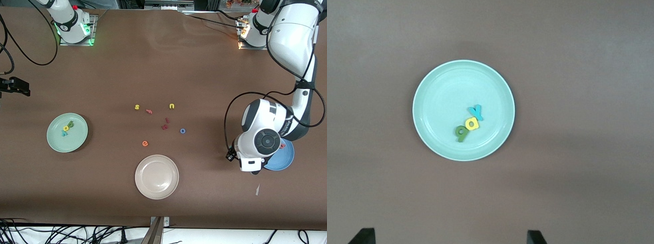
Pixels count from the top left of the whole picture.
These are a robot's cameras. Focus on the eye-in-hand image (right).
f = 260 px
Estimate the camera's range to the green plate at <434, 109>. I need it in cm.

51.9 centimetres

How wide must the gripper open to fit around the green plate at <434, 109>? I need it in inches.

7.9 inches

